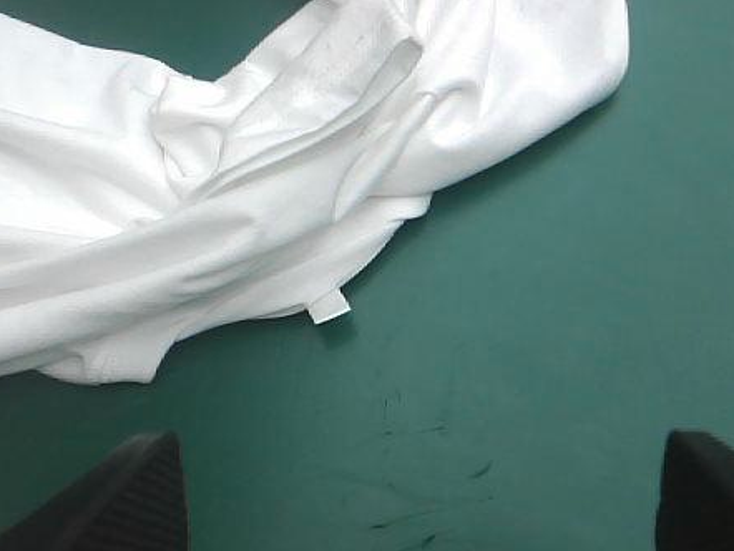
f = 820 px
Operator: Camera-to-pixel (708,286) range in mm? Digits only.
Robot: 334
Operator: Camera-to-pixel (598,301) range in mm? Digits only.
Robot: 335
Operator: Camera-to-pixel (115,128) range in mm? Digits only.
Robot: 379
Operator: Camera-to-pixel (248,221) range in mm? Digits only.
Robot: 328
Operator: Camera-to-pixel (429,510) range in mm? Digits only.
Robot: 310
Operator: Camera-to-pixel (708,516) range in mm? Digits only.
Robot: 102
